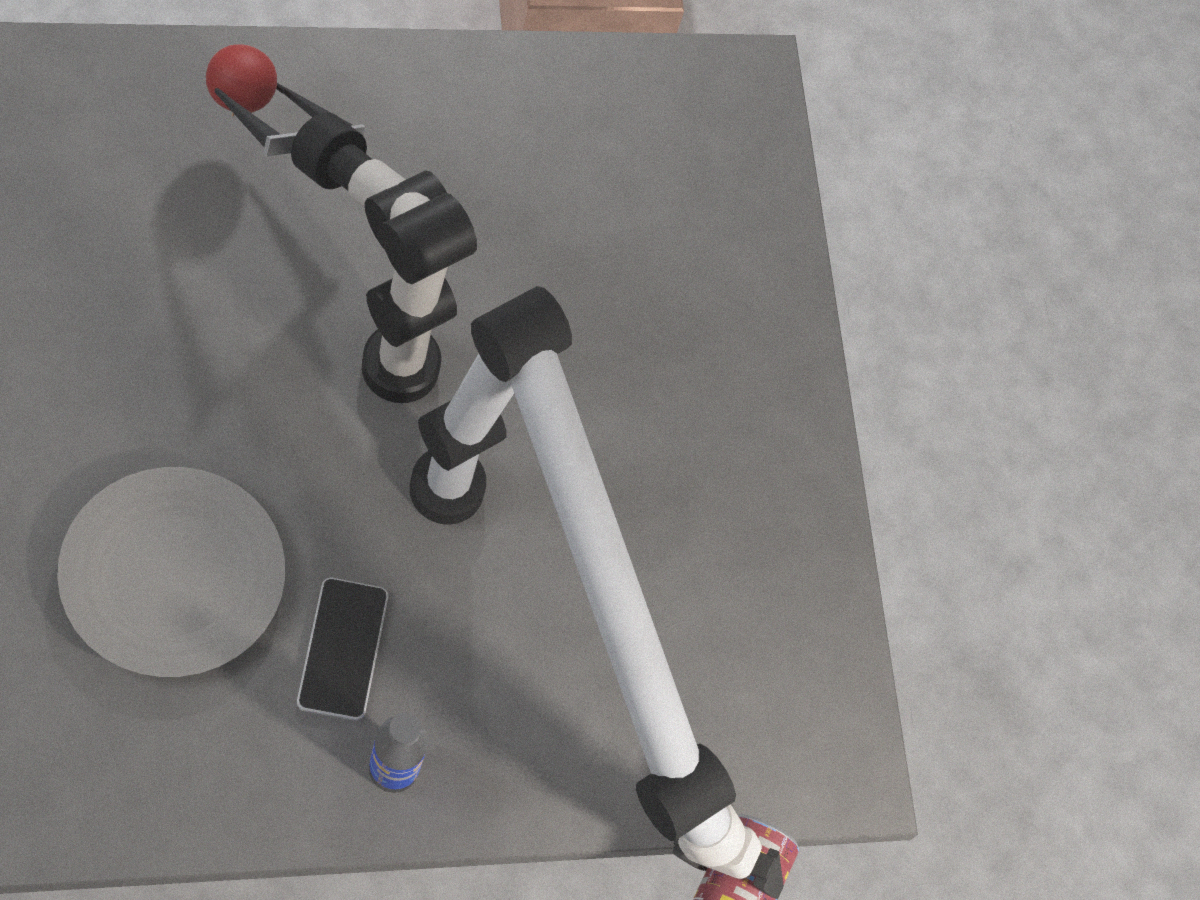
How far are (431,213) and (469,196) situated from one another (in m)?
0.412

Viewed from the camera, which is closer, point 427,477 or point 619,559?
point 619,559

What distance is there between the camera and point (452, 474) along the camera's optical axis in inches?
84.20

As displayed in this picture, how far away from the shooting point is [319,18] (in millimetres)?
3464

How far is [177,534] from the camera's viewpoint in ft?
7.109

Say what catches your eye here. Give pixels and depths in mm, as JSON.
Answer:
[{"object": "plate", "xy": [171, 571], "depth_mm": 2150}, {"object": "bottle", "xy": [398, 753], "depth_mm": 1992}]

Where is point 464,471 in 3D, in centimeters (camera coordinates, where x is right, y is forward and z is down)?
(-13.9, 213.6, 2.2)

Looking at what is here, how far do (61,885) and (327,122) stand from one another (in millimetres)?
822

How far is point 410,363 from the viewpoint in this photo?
2.220 m

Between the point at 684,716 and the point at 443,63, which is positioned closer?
the point at 684,716

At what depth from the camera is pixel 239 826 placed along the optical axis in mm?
2062

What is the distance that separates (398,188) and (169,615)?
19.57 inches

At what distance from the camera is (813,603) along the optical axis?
88.90 inches

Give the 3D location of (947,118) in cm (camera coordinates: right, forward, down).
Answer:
(60.1, 359.2, -57.3)

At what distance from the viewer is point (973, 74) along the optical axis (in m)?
3.639

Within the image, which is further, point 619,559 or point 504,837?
point 504,837

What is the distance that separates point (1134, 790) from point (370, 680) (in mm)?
1488

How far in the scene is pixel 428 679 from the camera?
215.3 centimetres
